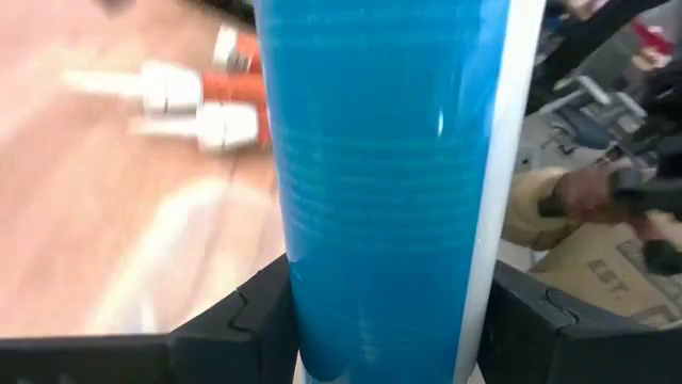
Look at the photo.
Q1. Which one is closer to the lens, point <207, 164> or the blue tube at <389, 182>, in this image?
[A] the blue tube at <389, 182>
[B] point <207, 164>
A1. A

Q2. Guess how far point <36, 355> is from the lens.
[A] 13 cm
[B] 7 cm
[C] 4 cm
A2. C

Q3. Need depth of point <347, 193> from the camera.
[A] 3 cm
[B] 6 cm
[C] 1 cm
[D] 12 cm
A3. B

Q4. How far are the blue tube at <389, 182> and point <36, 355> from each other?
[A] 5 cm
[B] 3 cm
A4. A

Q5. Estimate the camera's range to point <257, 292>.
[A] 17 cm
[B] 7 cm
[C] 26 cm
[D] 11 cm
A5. B

